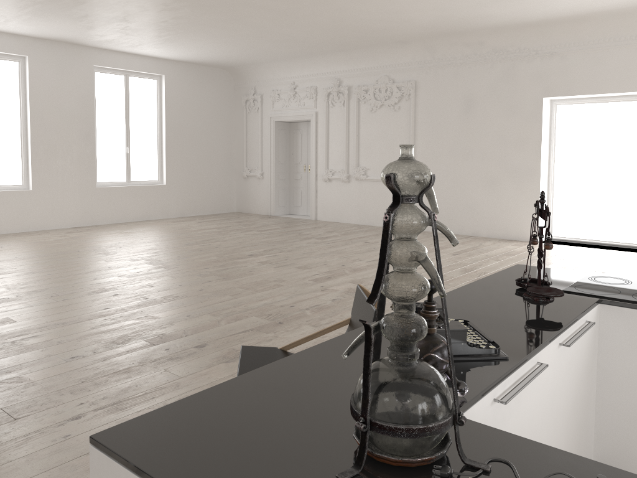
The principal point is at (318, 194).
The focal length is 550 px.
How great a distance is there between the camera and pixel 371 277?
6930 millimetres

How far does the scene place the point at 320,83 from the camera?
12979mm

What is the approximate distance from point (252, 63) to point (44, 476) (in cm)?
1199

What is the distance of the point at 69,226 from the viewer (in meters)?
11.6

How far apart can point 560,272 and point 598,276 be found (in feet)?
0.63

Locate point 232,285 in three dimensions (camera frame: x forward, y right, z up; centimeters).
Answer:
(648, -101, -106)

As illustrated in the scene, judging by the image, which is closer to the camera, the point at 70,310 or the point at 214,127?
the point at 70,310

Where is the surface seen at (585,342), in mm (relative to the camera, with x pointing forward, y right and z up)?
(2310, 1122, -617)

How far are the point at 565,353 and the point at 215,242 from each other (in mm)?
8103

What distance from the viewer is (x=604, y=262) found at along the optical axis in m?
8.03

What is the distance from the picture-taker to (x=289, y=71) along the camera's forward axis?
44.3 feet

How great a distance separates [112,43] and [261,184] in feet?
16.4

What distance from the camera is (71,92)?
11.4 meters

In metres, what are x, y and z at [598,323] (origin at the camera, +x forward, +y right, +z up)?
(2.46, 1.25, -0.58)

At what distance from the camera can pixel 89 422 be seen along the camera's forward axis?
3.12 metres

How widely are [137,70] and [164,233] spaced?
4.15 m

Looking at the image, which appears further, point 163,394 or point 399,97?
point 399,97

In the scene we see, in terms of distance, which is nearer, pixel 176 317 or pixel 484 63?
pixel 176 317

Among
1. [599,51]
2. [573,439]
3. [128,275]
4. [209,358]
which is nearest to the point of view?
[573,439]

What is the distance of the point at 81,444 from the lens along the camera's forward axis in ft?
9.48

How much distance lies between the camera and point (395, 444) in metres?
1.09

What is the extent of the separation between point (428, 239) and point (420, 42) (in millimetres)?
3897

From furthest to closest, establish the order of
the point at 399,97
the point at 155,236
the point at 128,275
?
the point at 399,97 > the point at 155,236 > the point at 128,275
